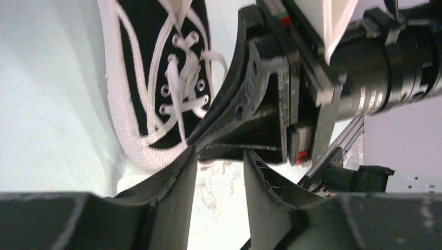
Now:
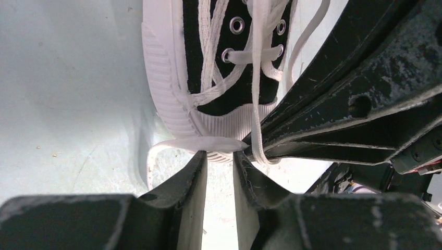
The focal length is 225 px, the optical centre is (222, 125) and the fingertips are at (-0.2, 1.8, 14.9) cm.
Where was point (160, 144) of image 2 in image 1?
[128, 173]
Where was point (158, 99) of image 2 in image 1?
[123, 143]
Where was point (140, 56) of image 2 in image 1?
[108, 116]
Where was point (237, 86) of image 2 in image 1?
[174, 128]
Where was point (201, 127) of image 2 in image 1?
[154, 159]
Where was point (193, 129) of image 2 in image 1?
[147, 161]
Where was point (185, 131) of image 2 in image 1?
[143, 162]
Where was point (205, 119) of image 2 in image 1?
[156, 153]
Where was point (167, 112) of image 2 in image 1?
[130, 151]
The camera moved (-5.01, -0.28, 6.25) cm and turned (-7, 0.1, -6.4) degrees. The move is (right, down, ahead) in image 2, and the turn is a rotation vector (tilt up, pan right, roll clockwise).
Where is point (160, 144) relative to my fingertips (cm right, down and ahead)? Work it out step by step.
Match in image 1: (128, 173)
Lens distortion: small
With the camera's turn undone = (128, 173) rotated by (7, -0.1, 6.4) degrees = (126, 134)
Disparity in x = 126 - 160 = -34 px
Pixels from centre = 126 - 222 = -96 px
Depth = (focal length · move right - pixels from centre · move ahead) / disparity = (225 · (-5.01) - (-96) · 6.25) / (-34) = (-1127.25 - (-600)) / (-34) = -527.25 / (-34) = 15.5 cm
Right of the camera = (x - centre x) · depth / focal length = (160 - 222) · 15.5 / 225 = -4.3 cm
Down from the camera = (y - centre y) · depth / focal length = (144 - 125) · 15.5 / 225 = 1.3 cm
From the fingertips = (right, down, depth) - fingertips = (-4.3, 1.3, 15.5) - (-0.2, 1.8, 14.9) = (-4.1, -0.5, 0.6) cm
Between the fingers? maybe
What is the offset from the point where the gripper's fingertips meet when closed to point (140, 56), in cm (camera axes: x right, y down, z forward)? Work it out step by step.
Match in image 1: (108, 116)
Lens distortion: small
With the camera's turn undone = (108, 116) rotated by (7, -0.1, 6.4) degrees = (109, 75)
Disparity in x = 109 - 140 = -31 px
Pixels from centre = 109 - 222 = -113 px
Depth = (focal length · move right - pixels from centre · move ahead) / disparity = (225 · (-5.01) - (-113) · 6.25) / (-31) = (-1127.25 - (-706.25)) / (-31) = -421 / (-31) = 13.6 cm
Right of the camera = (x - centre x) · depth / focal length = (140 - 222) · 13.6 / 225 = -5.0 cm
Down from the camera = (y - centre y) · depth / focal length = (56 - 125) · 13.6 / 225 = -4.2 cm
From the fingertips = (right, down, depth) - fingertips = (-5.0, -4.2, 13.6) - (-0.2, 1.8, 14.9) = (-4.8, -6.0, -1.3) cm
Between the fingers? no
